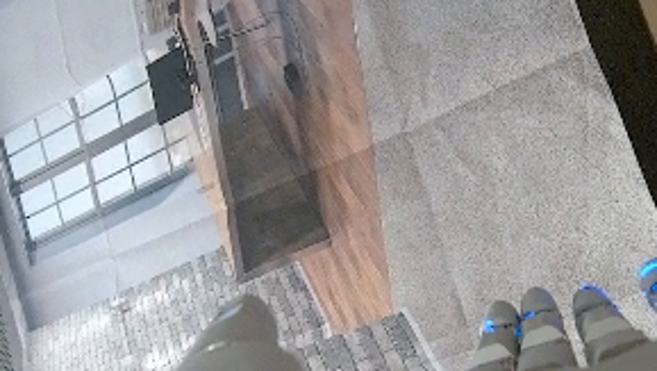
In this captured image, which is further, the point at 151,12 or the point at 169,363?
the point at 151,12

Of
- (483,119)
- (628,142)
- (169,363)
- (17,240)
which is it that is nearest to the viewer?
(628,142)

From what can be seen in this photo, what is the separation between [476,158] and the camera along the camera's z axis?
0.495 metres

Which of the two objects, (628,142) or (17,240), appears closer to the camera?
(628,142)

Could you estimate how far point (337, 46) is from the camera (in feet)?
1.910

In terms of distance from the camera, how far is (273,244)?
22.84 inches

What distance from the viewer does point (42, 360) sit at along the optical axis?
0.702 m

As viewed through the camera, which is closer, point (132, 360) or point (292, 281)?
point (292, 281)

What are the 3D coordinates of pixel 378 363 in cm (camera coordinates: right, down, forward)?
(5.4, 16.9, 50.5)

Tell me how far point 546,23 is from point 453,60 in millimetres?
96

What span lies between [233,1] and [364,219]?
0.984 feet

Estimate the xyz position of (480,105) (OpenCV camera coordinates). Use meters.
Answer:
(0.156, -0.073, 0.501)

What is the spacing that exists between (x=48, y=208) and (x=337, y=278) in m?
0.426

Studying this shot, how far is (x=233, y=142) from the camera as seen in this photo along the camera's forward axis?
2.046 ft

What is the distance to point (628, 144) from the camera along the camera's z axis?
0.433 m

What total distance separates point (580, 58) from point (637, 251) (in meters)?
0.177

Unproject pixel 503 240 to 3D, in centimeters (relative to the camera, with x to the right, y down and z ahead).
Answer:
(17.3, 4.9, 47.0)

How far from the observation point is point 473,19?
51.8 cm

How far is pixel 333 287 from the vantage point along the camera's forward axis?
1.775 feet

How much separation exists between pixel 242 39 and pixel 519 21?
32.1 centimetres

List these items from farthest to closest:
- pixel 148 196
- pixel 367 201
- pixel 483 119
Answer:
1. pixel 148 196
2. pixel 367 201
3. pixel 483 119

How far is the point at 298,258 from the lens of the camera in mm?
564

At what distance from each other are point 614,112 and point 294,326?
383 millimetres
